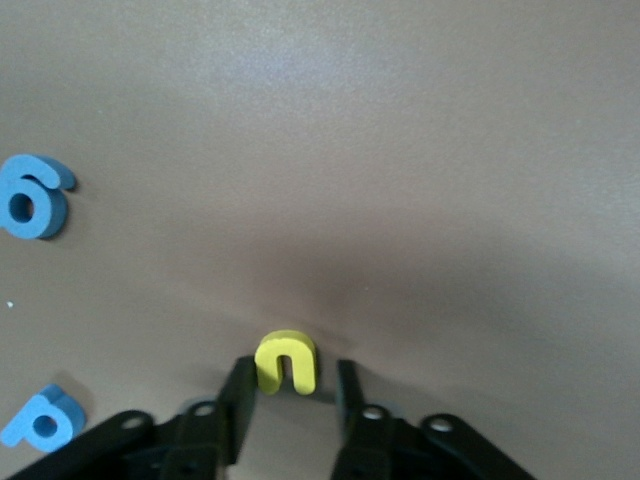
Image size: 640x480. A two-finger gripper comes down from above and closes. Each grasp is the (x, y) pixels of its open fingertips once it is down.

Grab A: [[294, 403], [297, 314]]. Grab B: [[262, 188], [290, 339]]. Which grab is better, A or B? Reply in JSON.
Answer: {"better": "A", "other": "finger_hits_object"}

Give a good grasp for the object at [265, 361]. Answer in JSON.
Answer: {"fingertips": [[227, 360], [344, 357]]}

